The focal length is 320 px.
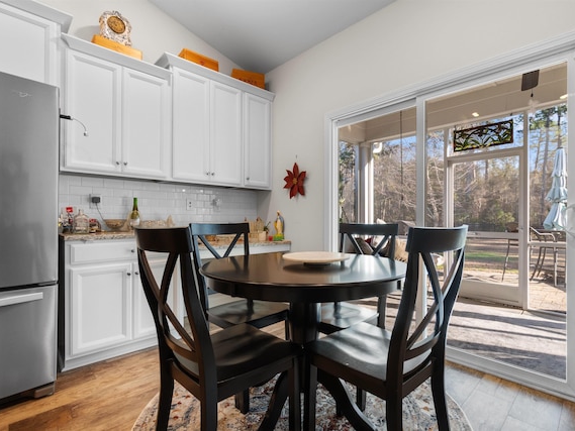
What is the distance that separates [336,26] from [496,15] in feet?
4.69

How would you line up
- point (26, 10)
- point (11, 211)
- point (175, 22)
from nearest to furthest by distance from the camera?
point (11, 211) < point (26, 10) < point (175, 22)

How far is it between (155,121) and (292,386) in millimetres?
2591

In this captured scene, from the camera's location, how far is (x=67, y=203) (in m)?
2.80

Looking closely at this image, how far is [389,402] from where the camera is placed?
1084 millimetres

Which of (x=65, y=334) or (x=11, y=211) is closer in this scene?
(x=11, y=211)

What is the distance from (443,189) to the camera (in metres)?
2.51

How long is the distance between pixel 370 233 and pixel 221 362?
1.40m

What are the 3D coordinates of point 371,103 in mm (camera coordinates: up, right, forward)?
(983, 739, 2757)

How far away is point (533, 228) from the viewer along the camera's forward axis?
209cm

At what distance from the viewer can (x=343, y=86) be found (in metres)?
3.04

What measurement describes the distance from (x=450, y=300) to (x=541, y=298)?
1.39 metres

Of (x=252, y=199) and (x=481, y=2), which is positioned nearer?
(x=481, y=2)

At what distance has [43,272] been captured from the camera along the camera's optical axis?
197 cm

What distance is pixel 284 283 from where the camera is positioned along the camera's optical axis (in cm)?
118

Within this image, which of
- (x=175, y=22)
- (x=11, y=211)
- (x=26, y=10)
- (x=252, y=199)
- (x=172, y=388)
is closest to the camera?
(x=172, y=388)

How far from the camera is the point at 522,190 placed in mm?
2140

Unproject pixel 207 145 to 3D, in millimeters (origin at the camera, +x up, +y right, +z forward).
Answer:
(718, -817, 3315)

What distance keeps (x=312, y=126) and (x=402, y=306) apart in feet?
8.55

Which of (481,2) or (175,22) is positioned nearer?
(481,2)

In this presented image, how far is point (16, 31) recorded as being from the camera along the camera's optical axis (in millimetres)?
2224

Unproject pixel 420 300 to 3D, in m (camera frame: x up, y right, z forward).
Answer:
(-0.68, 1.07, 2.50)

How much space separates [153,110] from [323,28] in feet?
5.90
